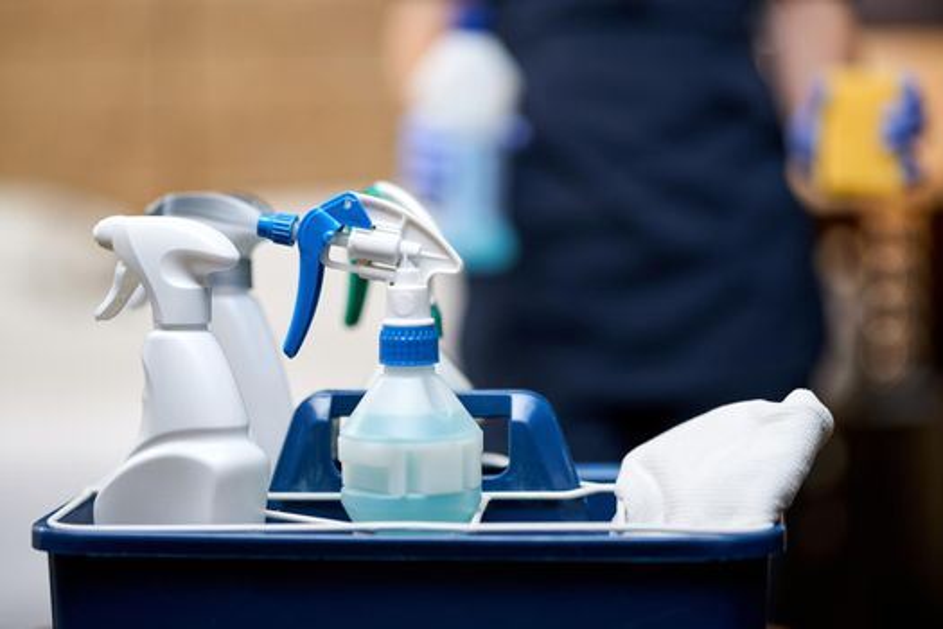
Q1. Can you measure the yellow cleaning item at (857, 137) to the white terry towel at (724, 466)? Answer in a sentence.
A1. They're about 3.1 ft apart.

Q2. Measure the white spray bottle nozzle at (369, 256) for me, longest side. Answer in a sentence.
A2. I'd say 0.5 ft.

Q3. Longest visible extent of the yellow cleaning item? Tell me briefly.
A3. 0.5 ft, roughly.

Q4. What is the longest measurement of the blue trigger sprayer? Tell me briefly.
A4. around 0.8 ft

